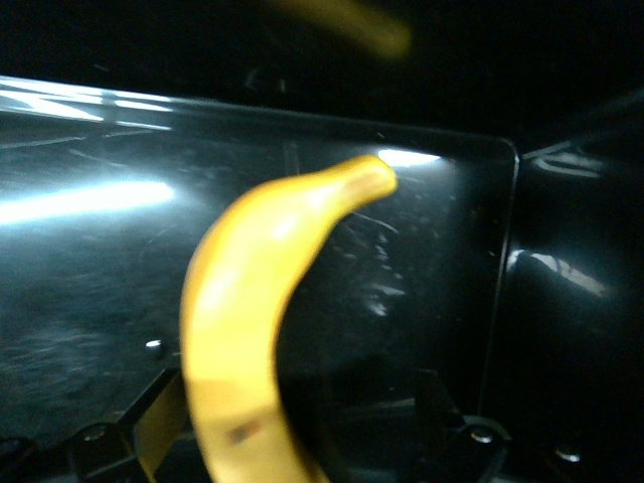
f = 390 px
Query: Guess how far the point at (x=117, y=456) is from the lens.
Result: roughly 0.096 m
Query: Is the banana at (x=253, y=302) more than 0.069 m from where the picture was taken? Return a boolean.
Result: true
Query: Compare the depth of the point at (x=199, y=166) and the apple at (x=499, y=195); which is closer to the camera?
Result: can't see any apple
